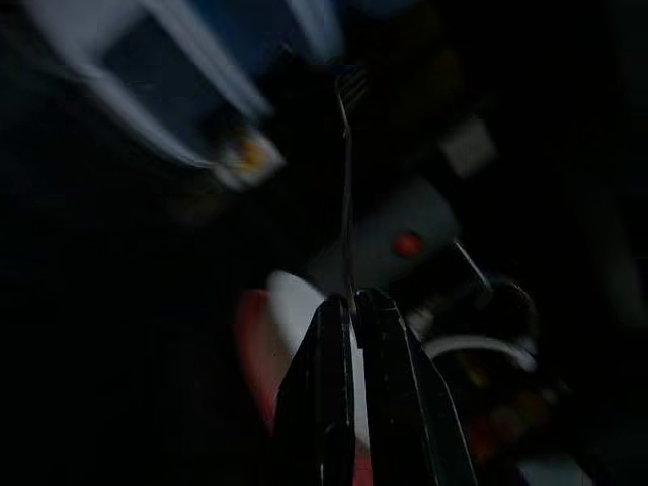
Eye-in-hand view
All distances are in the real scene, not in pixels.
The straight-line distance between point (302, 302) and point (435, 389) is 26.5 cm.
Comparing how far point (435, 389) and point (303, 31) are from the camera, the nearer is point (435, 389).
From the viewpoint of this photo, point (74, 39) is 35.3 cm away.
